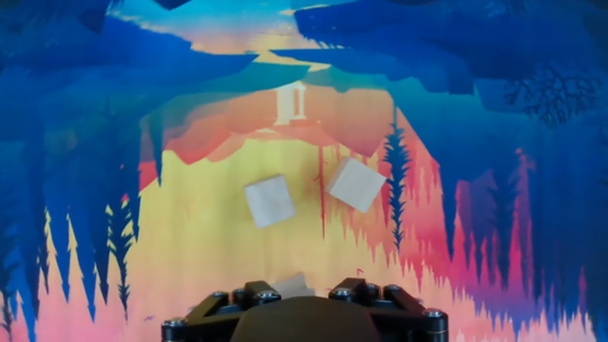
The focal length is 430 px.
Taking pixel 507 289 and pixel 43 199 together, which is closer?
pixel 43 199

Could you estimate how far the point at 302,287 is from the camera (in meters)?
0.329

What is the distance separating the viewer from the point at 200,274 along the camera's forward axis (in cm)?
32.5

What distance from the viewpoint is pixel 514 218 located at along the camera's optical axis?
1.119 feet

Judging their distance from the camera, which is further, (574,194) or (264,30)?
(574,194)

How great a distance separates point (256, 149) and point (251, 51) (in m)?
0.072

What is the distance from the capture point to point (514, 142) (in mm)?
336

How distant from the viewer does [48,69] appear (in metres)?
0.306

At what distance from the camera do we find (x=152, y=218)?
31.9cm

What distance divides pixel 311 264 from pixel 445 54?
19.0 cm

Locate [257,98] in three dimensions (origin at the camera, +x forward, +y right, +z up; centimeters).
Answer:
(31.9, -3.7, 5.9)

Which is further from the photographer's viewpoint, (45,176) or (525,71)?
(525,71)

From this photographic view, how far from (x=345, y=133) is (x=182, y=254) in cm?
15.3

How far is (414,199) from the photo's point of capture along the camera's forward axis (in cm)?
33.4

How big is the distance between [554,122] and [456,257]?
13.1 centimetres

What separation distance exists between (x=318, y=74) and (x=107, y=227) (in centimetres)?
19.3

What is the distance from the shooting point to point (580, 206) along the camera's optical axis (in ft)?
1.132

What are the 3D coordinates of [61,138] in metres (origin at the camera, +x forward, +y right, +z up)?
(0.310, -0.177, 0.028)

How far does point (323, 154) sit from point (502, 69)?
0.152 metres

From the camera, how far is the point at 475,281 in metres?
0.343

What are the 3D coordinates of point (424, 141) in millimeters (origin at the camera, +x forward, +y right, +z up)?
(331, 90, 28)
